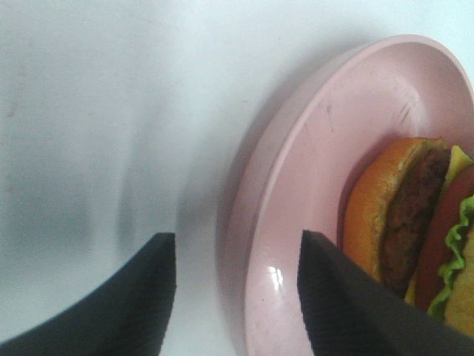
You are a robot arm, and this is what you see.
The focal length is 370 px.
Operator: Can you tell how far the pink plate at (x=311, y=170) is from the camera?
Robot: 190 mm
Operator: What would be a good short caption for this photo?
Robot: Fast food on a pink dish
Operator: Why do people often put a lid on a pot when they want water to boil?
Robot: A lid traps heat and steam, so the water boils faster.
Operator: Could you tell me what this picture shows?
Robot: A pink dish holding what look like a burger and a hot dog sits on a pale surface, with two dark gripper fingers at the bottom edge.
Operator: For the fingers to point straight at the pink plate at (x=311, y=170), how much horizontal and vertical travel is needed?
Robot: 40 mm to the right and 1 mm up
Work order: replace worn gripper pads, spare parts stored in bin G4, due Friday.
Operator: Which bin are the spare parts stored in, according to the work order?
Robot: The spare parts are stored in bin G4.
